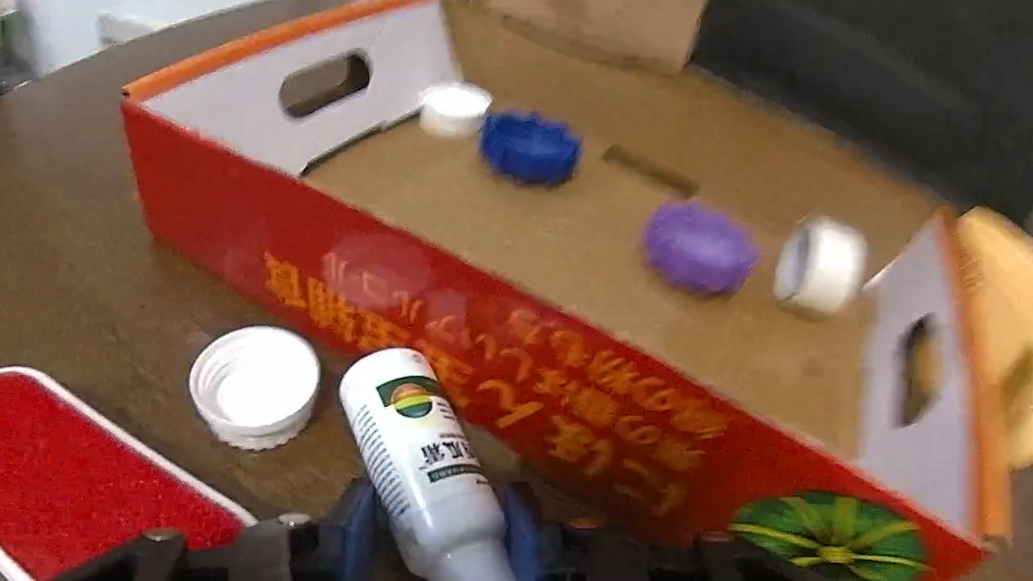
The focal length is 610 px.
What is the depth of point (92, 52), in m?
1.117
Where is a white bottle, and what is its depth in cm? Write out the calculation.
Position in the image: (445, 516)
Edge pixels: (395, 537), (495, 495)
Apparent span = √((495 − 395)² + (537 − 495)²) = 108 px
Physical span ≈ 2.4 cm
Depth = focal length × physical span ÷ apparent span = 610 × 2.4 ÷ 108 = 13.6 cm
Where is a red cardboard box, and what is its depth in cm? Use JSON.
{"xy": [677, 412], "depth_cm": 14.2}
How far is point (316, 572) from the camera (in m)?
0.093
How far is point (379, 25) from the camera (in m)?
0.310
